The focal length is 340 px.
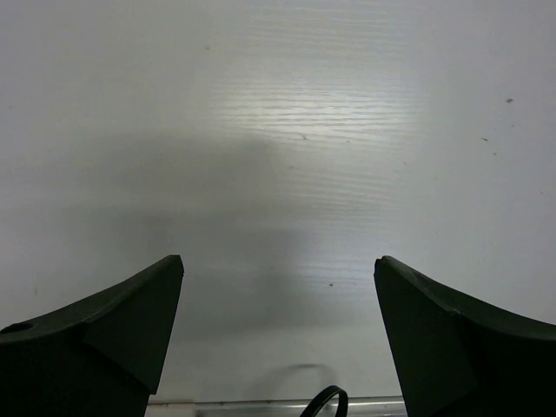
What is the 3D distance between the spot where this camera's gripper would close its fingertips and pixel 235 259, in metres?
0.079

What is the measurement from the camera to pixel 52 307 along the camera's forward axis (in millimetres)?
218

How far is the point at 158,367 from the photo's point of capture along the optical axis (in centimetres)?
11.8

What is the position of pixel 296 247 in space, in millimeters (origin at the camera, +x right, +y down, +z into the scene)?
(8, 22, 224)

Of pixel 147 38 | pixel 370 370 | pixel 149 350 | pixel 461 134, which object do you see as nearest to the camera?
pixel 149 350

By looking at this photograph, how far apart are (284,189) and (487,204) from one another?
0.455 ft

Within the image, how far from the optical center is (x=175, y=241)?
21.7cm

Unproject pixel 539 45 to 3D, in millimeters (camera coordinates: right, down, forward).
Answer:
(161, -105, 213)

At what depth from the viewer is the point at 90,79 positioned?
0.195 m

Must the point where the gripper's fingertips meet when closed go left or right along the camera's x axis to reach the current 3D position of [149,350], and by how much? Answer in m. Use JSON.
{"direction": "left", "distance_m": 0.041}

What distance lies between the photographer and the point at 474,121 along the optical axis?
0.716 ft

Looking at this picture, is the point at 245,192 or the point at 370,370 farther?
the point at 370,370

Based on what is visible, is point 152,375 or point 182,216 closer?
point 152,375

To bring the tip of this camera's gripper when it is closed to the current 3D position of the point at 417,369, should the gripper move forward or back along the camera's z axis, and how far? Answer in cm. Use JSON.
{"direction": "back", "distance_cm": 4.4}

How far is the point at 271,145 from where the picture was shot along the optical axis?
0.691ft

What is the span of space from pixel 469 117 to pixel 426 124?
1.15 inches

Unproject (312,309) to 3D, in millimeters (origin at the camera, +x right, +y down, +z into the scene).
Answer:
(19, 66, 234)

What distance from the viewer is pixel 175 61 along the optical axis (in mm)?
197

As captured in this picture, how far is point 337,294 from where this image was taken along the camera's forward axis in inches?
9.17

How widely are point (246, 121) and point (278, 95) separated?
0.025 meters

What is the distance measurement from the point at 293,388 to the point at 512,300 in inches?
6.75

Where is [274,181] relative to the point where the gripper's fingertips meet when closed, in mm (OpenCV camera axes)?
(-3, -41, 66)

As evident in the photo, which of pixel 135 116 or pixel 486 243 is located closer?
pixel 135 116

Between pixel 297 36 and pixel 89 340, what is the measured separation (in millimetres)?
189

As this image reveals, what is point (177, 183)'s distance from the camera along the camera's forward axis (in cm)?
21.0

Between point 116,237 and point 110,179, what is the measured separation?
3.7cm

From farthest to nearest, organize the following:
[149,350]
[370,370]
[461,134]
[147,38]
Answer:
1. [370,370]
2. [461,134]
3. [147,38]
4. [149,350]
